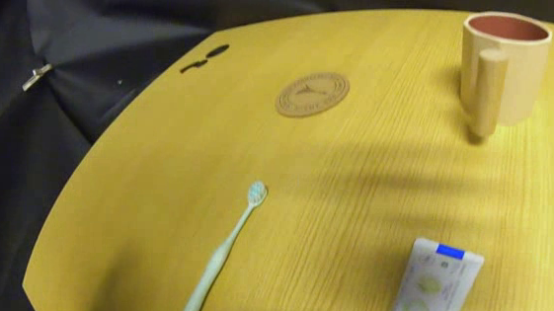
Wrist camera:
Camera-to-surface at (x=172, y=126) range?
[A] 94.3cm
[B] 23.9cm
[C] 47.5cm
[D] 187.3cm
C
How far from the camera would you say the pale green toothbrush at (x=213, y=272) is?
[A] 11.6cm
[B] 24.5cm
B
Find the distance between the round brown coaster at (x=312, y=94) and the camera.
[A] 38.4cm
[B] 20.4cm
A
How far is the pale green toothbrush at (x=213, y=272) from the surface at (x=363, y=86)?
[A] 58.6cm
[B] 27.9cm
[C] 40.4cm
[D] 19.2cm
B
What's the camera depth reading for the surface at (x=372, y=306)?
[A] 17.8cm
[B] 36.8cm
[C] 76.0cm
A
